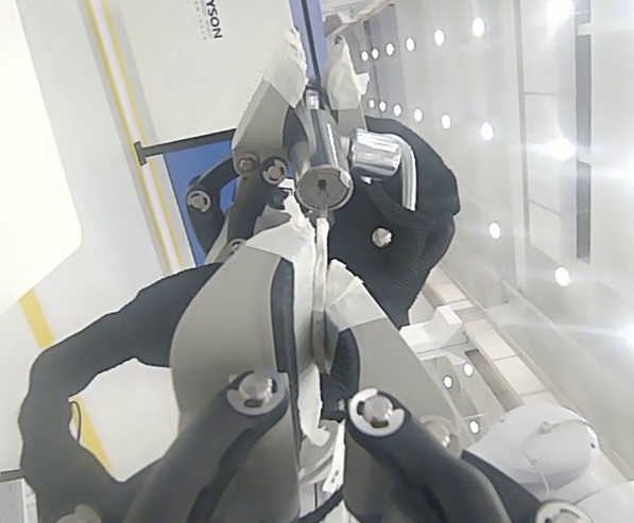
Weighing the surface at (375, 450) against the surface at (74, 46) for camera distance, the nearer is the surface at (375, 450).
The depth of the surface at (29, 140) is 60 centimeters.
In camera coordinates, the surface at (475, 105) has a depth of 612 centimeters.
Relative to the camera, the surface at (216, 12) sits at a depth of 269 centimeters.
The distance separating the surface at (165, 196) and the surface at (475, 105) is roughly 437 centimeters.
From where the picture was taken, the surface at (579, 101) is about 466 centimeters away.
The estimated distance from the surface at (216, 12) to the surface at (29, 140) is 240 centimeters.
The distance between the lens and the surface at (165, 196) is 315 centimeters.
